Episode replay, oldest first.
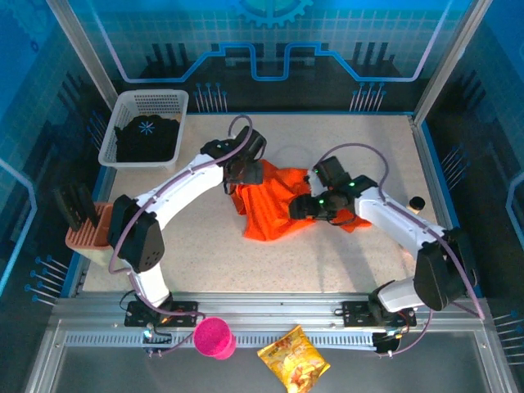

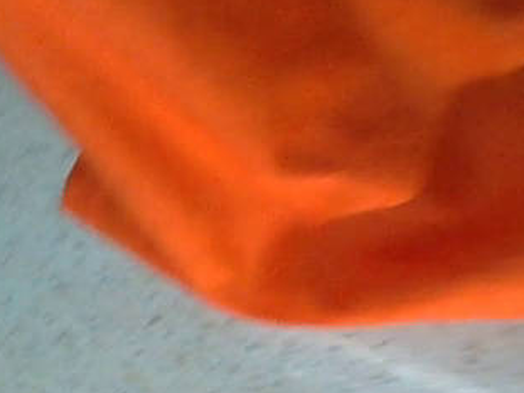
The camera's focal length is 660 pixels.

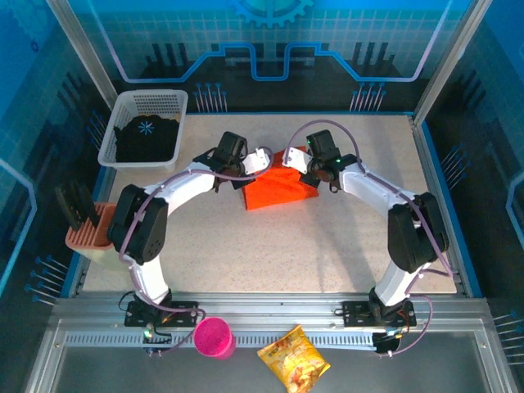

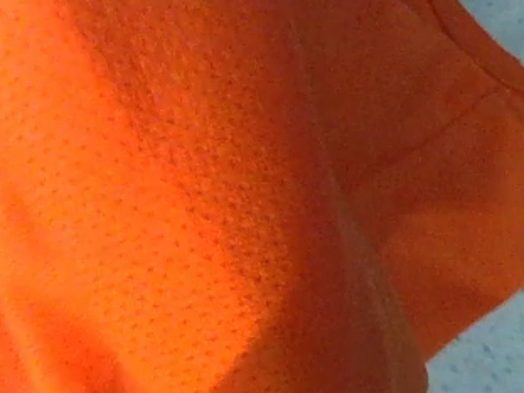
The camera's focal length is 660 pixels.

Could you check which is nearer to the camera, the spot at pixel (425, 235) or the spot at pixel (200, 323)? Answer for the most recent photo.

The spot at pixel (200, 323)

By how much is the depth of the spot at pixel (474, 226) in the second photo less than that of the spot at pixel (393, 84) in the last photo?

0.058 m

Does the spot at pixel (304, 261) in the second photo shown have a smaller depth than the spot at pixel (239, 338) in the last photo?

No

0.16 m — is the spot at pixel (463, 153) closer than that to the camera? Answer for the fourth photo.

No

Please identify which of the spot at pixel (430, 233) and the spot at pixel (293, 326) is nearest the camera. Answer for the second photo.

The spot at pixel (430, 233)

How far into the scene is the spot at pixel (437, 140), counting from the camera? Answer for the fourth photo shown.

About 0.235 m

